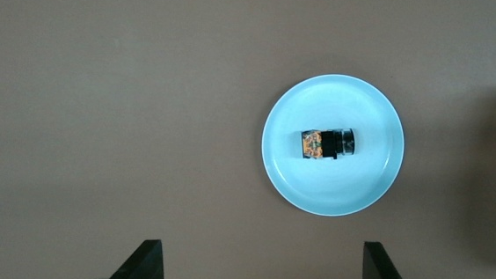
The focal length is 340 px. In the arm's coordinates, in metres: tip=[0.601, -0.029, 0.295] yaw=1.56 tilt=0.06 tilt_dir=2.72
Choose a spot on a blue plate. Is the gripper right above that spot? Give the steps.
Blue plate: pixel (325, 187)
Where the gripper would land: (271, 171)
Offset right in the image ≈ 0.073 m
Offset up in the image ≈ -0.024 m
Image right, in the arm's axes = (cos(yaw), sin(yaw)) = (cos(1.56), sin(1.56)) = (0.011, 1.000)
Image up, in the arm's axes = (-sin(yaw), cos(yaw)) = (-1.000, 0.011)
Move = offset right × image right + offset up × image up = 0.073 × (0.011, 1.000) + (-0.024) × (-1.000, 0.011) = (0.025, 0.073) m
Target = tip + move = (0.601, -0.029) + (0.025, 0.073) = (0.626, 0.044) m
Length of the move = √(0.025² + 0.073²) = 0.077 m
Lined up (within 0.02 m)? 0.077 ≥ 0.02, so no
